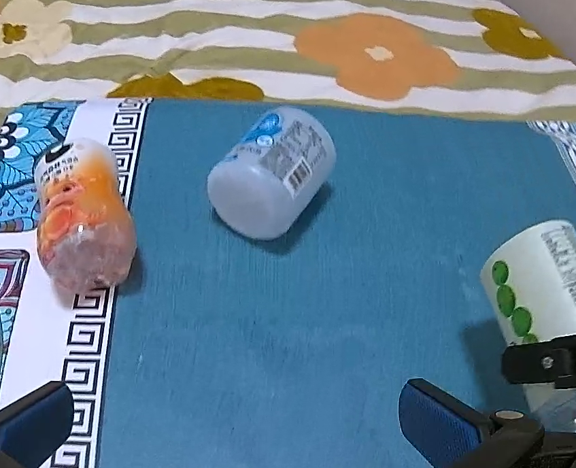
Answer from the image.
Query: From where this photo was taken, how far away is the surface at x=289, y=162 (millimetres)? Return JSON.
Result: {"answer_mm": 307}
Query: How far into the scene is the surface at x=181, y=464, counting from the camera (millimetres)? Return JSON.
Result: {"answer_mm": 239}
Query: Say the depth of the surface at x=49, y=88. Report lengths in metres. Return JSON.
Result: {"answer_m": 0.728}
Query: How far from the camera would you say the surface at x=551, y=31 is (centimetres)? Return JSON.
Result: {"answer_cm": 114.6}
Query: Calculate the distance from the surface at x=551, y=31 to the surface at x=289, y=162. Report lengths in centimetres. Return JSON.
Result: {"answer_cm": 120.9}
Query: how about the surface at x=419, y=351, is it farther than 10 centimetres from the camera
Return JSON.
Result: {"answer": true}
